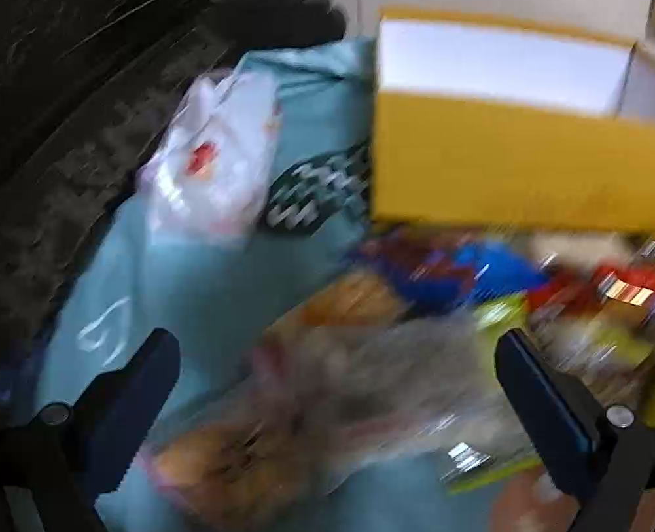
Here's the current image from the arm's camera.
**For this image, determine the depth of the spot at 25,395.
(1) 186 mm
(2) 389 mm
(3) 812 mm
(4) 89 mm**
(1)

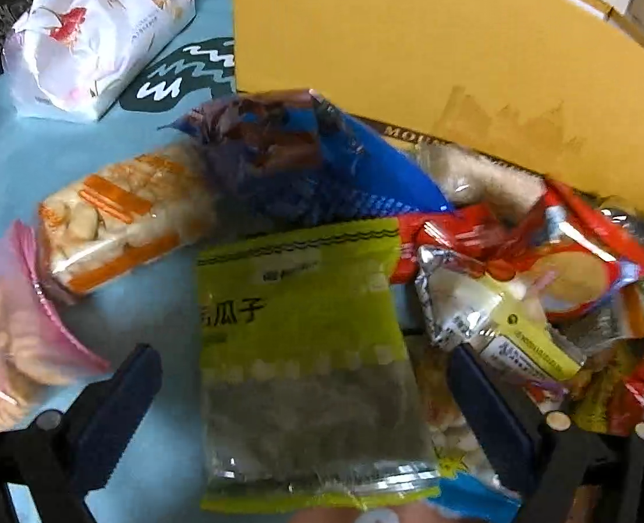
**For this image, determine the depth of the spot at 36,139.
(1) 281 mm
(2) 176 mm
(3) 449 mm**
(2)

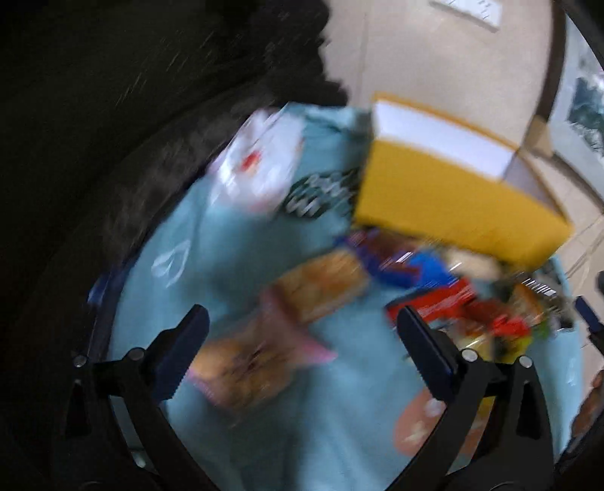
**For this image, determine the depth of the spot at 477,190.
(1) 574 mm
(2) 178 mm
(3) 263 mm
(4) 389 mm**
(2)

